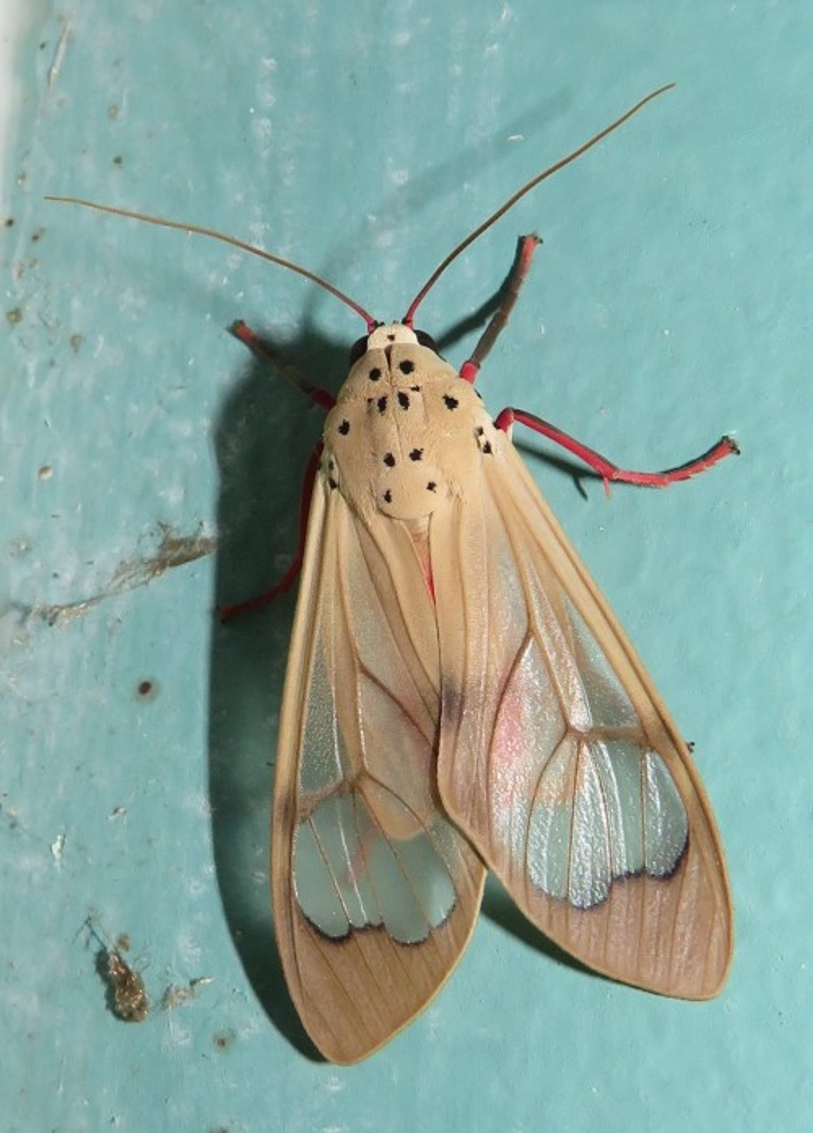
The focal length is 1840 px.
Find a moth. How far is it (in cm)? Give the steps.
Pixel: (469, 706)
Opposite edges: (420, 291), (436, 990)
Apparent span = sqrt((436 - 420)**2 + (990 - 291)**2) = 699 px
Actual span ~ 3.1 cm
Distance = focal length * actual span / apparent span = 1840 * 3.1 / 699 = 8.2 cm
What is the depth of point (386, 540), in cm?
8.3
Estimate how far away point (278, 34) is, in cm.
9.5
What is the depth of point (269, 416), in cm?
9.3
